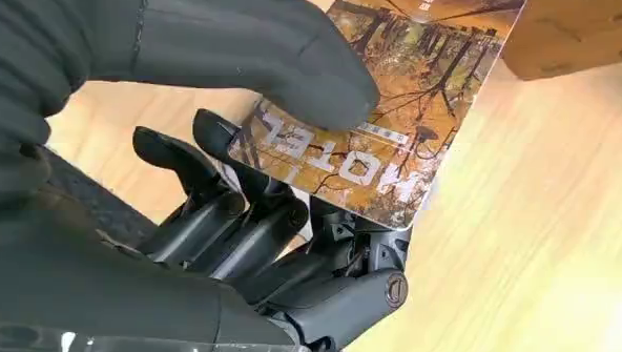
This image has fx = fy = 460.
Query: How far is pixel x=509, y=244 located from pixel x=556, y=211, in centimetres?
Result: I'd say 5.7 cm.
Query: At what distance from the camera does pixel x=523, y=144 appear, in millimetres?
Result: I'd estimate 354 mm.
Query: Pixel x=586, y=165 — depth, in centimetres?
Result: It's about 37.5 cm away.
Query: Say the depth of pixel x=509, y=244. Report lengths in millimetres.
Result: That's 352 mm.
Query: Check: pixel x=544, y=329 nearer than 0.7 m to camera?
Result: Yes.
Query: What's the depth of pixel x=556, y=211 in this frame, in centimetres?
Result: Around 36.6 cm.
